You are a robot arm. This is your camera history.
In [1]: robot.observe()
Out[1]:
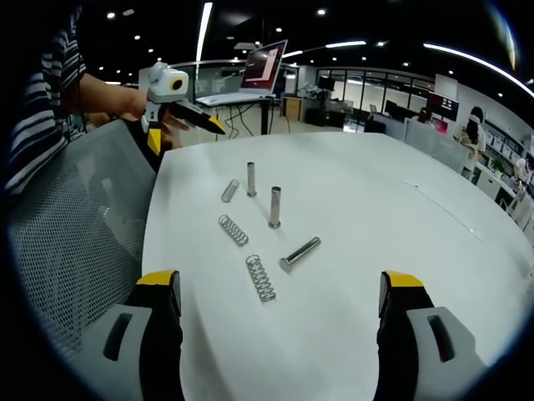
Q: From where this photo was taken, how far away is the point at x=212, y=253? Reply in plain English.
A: About 19.6 centimetres from the camera.
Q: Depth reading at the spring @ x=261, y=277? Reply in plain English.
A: I'd estimate 17.2 centimetres.
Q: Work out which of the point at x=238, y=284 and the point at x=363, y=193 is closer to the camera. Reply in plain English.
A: The point at x=238, y=284, I think.
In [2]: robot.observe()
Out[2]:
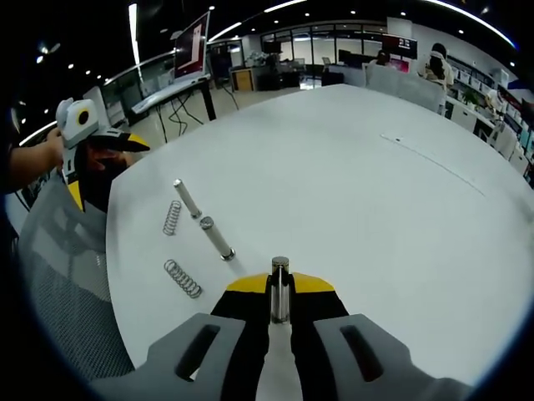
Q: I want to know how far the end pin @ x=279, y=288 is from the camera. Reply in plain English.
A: Approximately 11.2 centimetres.
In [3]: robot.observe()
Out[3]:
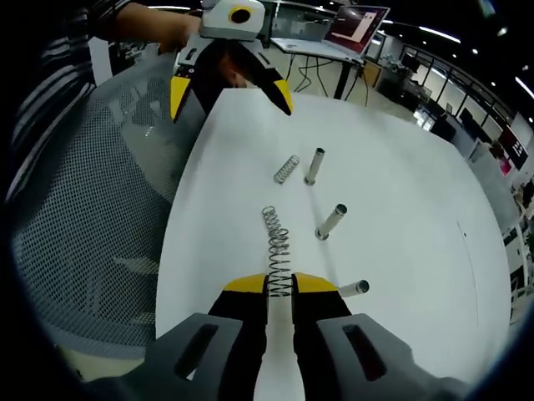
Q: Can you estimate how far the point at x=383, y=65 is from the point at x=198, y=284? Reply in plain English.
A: It's about 526.5 centimetres.
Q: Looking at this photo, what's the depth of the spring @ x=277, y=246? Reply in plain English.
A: Estimated at 18.5 centimetres.
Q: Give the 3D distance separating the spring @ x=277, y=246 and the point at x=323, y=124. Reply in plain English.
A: Looks like 30.7 centimetres.
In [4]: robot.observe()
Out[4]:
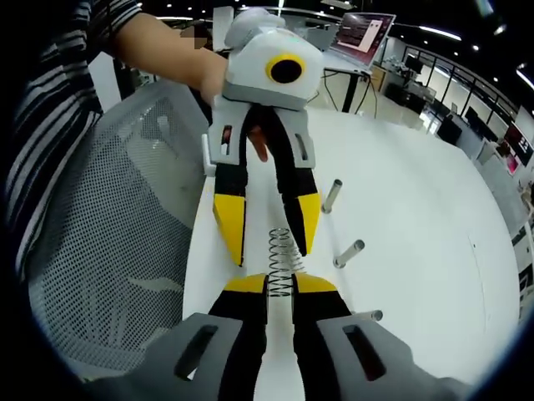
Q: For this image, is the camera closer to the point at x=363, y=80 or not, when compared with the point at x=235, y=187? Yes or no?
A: No.
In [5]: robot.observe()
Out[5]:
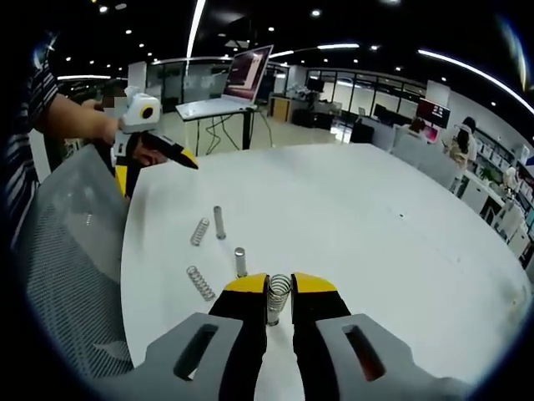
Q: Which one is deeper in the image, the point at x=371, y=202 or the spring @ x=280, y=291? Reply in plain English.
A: The point at x=371, y=202 lies farther out.
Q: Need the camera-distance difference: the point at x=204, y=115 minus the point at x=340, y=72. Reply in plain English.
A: That's about -387.3 centimetres.
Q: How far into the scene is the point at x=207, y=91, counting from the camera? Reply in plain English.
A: I'd estimate 431.2 centimetres.
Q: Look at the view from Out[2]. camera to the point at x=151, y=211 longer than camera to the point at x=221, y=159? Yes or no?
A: No.
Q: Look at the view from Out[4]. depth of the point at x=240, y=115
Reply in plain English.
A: The camera is 12.6 centimetres from the point at x=240, y=115.
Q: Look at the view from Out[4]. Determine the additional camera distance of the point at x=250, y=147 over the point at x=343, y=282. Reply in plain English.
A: The point at x=250, y=147 is 15.3 centimetres farther back.
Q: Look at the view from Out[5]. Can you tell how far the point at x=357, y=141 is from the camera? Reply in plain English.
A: It's 405.1 centimetres away.
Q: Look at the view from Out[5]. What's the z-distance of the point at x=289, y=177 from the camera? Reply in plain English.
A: About 47.3 centimetres from the camera.
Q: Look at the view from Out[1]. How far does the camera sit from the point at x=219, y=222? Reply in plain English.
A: 24.2 centimetres from the camera.
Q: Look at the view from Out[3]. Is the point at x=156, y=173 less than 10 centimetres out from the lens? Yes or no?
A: No.
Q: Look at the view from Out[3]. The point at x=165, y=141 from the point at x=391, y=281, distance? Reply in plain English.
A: Best guess: 39.1 centimetres.
